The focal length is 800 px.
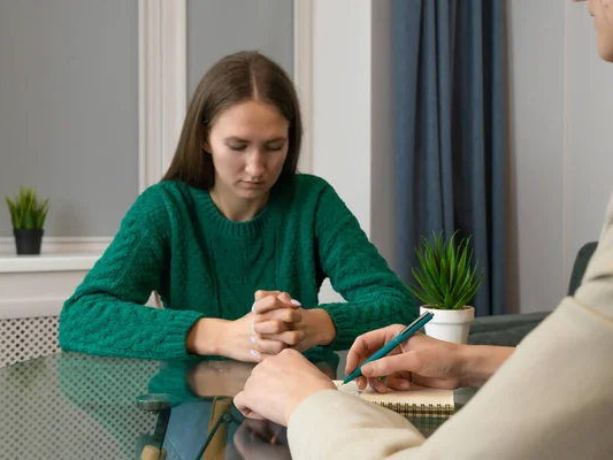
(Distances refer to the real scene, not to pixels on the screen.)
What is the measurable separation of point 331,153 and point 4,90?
4.23ft

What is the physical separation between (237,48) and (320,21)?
0.38 m

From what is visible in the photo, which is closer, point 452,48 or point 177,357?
point 177,357

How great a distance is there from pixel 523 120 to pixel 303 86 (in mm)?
976

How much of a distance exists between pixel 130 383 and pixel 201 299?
636mm

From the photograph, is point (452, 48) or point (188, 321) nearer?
point (188, 321)

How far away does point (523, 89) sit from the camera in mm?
3476

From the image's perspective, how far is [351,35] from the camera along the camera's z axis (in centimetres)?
324

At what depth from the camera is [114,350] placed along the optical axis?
143 centimetres

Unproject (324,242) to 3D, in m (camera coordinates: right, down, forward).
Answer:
(0.04, 0.03, 1.89)

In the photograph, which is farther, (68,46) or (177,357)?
(68,46)

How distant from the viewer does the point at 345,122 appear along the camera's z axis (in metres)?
3.26

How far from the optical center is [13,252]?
2.96 m

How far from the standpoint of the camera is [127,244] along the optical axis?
1.69m

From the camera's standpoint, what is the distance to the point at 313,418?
2.16 feet

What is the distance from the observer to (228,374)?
1225mm

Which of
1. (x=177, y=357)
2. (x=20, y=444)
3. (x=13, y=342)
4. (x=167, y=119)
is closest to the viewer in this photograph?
(x=20, y=444)

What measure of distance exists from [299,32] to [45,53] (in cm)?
105

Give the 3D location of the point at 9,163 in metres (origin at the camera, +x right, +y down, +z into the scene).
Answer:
(-1.08, -0.24, 2.94)

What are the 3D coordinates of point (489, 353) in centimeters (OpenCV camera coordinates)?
(25, 17, 110)

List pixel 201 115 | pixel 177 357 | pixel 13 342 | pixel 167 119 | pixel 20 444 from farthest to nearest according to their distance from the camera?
pixel 167 119
pixel 13 342
pixel 201 115
pixel 177 357
pixel 20 444

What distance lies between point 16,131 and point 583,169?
2.20 metres

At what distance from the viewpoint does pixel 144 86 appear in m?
3.15
